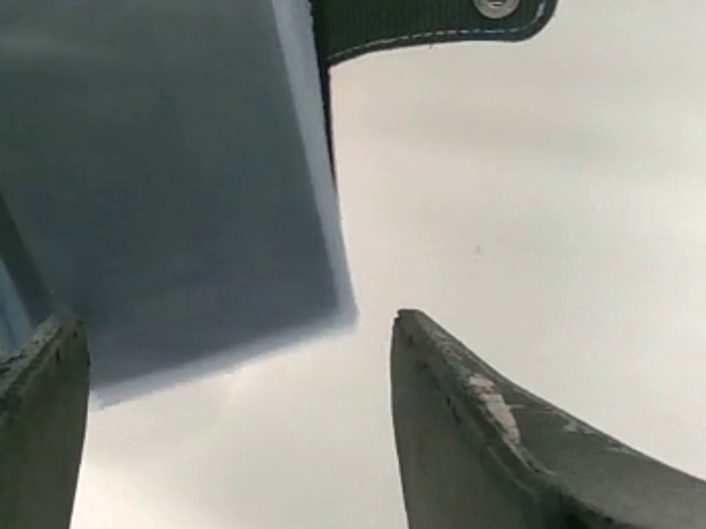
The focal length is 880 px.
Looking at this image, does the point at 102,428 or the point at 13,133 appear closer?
the point at 13,133

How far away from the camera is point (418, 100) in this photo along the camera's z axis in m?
0.504

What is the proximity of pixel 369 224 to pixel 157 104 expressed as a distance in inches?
14.36

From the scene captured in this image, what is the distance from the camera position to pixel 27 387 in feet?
0.345

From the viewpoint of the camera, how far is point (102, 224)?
135mm

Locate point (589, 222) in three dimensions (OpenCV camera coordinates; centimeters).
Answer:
(11.4, -2.1, 45.0)

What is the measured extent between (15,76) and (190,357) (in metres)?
0.055

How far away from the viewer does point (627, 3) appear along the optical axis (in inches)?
18.78

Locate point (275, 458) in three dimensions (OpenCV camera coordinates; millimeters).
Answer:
(-42, 103, 471)

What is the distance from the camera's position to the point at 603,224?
44.8 cm

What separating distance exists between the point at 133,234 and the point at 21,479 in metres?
0.047

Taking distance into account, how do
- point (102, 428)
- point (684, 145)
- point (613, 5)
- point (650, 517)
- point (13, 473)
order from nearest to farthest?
point (650, 517), point (13, 473), point (684, 145), point (613, 5), point (102, 428)

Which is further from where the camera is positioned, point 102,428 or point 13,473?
point 102,428

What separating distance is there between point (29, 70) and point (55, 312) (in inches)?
1.56

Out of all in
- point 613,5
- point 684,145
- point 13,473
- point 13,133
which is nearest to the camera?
point 13,473

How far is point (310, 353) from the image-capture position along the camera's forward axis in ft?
1.581

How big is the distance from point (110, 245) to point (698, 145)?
37.2 centimetres

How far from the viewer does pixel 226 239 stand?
0.141 m

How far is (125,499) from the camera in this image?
49.4 centimetres

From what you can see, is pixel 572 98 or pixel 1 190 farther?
pixel 572 98

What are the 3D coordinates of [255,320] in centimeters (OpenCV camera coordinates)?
(-1.7, 0.9, 14.8)

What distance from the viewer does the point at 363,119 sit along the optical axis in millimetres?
513

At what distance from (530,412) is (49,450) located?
6.2cm
